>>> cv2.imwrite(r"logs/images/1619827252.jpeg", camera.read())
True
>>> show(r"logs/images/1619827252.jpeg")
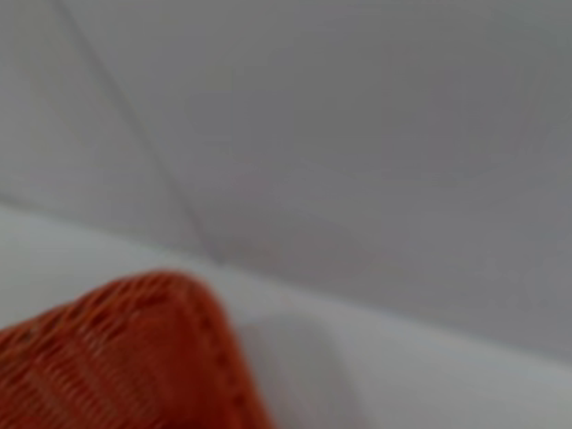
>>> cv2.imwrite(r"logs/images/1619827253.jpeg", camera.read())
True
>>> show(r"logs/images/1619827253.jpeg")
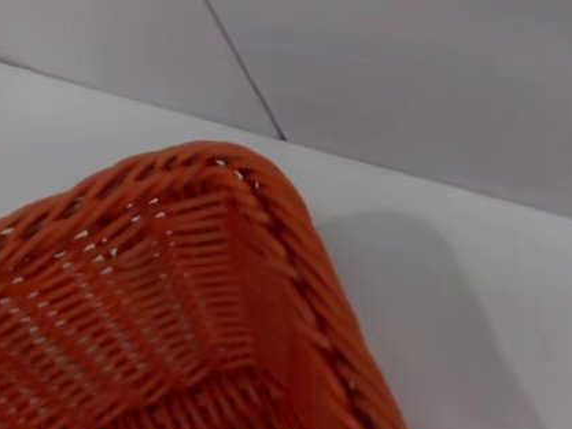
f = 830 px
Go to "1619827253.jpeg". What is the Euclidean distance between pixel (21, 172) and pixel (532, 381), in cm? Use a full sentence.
distance from pixel (21, 172) to pixel (532, 381) is roughly 28.7 centimeters
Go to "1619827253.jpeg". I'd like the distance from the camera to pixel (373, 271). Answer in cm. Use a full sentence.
Pixel (373, 271) has a depth from the camera of 34.7 centimeters.
